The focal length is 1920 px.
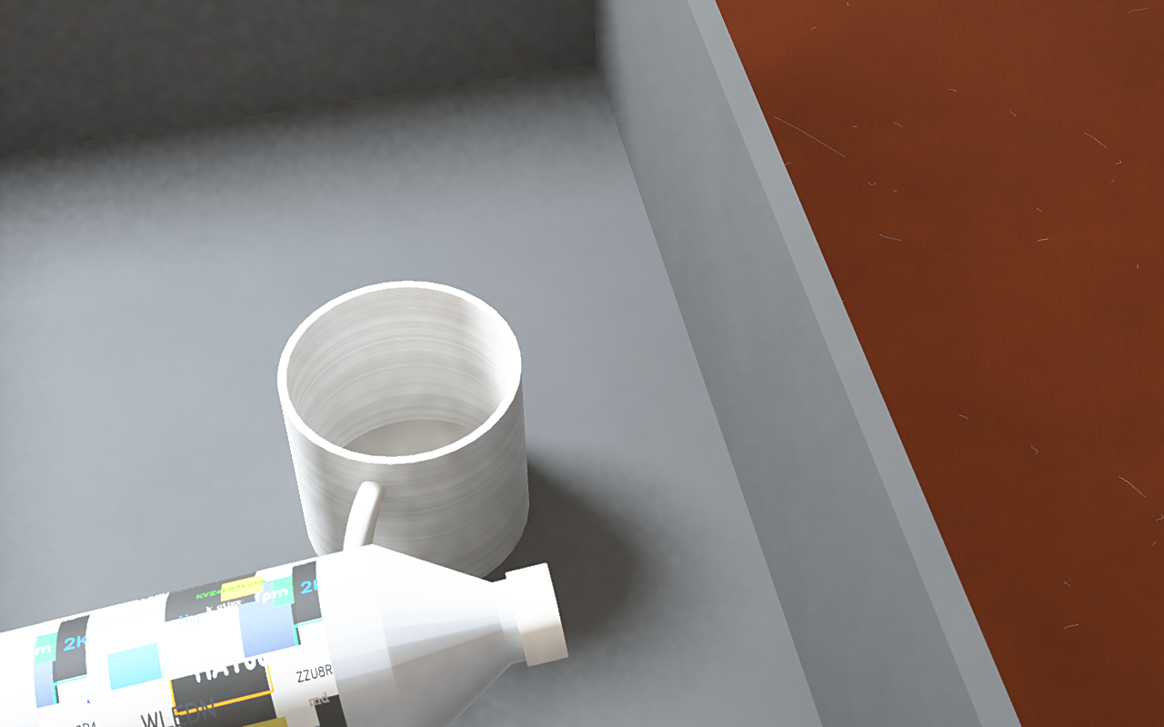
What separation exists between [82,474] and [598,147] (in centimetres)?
29.1

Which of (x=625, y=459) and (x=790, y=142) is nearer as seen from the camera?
(x=625, y=459)

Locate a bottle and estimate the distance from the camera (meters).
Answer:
(286,649), 0.566 meters

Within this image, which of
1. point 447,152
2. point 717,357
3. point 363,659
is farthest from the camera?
point 447,152

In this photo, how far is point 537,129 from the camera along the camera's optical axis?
931mm

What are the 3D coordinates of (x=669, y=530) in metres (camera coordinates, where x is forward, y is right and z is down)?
(0.770, 0.035, 0.067)

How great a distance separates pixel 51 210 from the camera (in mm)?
899

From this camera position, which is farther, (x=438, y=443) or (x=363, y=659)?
(x=438, y=443)

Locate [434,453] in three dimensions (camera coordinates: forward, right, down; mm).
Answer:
(690, -53, 32)

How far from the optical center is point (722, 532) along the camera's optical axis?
0.77 metres

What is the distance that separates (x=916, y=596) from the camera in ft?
1.83

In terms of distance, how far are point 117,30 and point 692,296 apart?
29.9 centimetres

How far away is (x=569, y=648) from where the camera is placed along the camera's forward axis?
0.73m

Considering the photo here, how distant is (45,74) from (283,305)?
16.6 centimetres

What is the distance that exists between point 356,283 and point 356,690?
1.077 ft

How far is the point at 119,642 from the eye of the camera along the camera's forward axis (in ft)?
1.87

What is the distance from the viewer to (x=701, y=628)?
0.74 metres

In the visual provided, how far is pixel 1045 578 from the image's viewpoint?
755 mm
